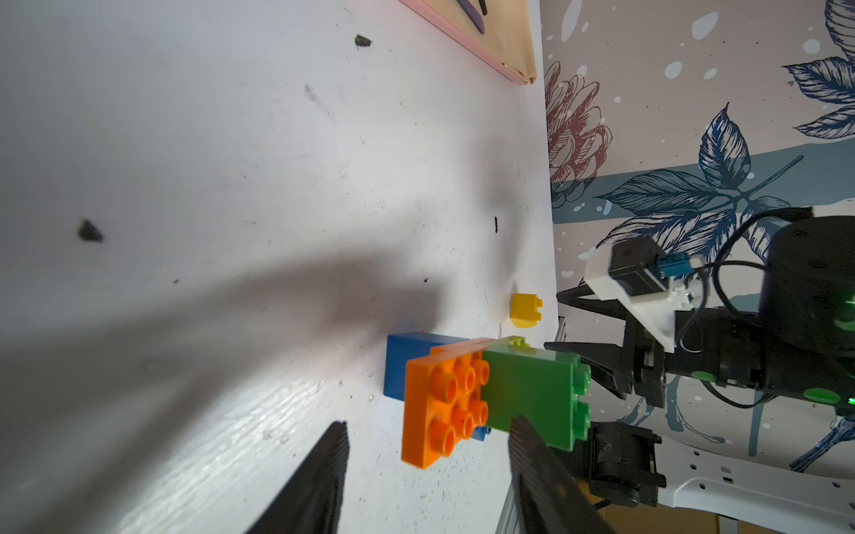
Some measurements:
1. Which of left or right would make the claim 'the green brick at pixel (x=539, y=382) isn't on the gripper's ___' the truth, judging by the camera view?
left
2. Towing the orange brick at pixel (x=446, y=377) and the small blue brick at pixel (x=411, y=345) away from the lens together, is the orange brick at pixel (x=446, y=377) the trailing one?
yes
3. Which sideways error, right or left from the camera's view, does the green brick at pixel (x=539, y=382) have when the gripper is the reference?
right
